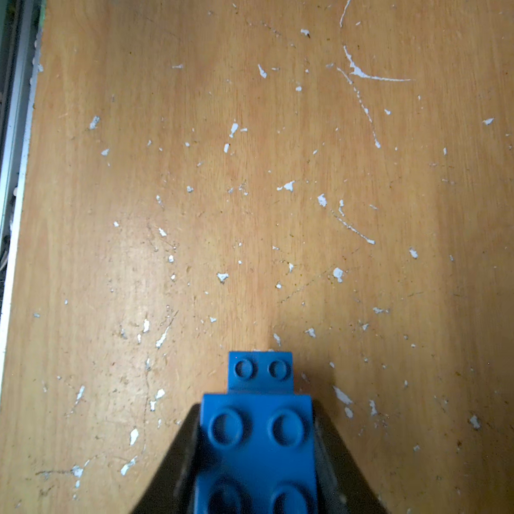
1. Depth of the blue brick seen at (257,466) from the viewer?
Options: 46 millimetres | 30 millimetres | 72 millimetres
72 millimetres
2. how far sideways is the blue brick seen at (257,466) from the tool tip
2 millimetres to the right
